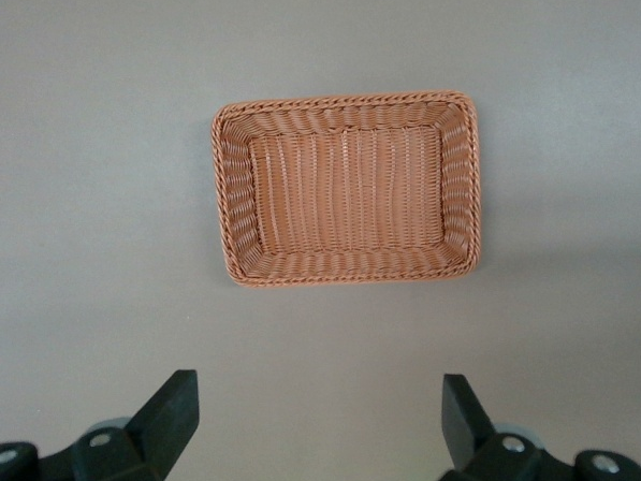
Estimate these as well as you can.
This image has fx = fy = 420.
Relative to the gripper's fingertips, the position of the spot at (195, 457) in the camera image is lower.
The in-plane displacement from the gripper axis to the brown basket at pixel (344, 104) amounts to 1 cm right and 20 cm up.
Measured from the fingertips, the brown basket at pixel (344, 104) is 44 cm away.
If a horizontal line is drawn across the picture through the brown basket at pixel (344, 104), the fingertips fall below it.
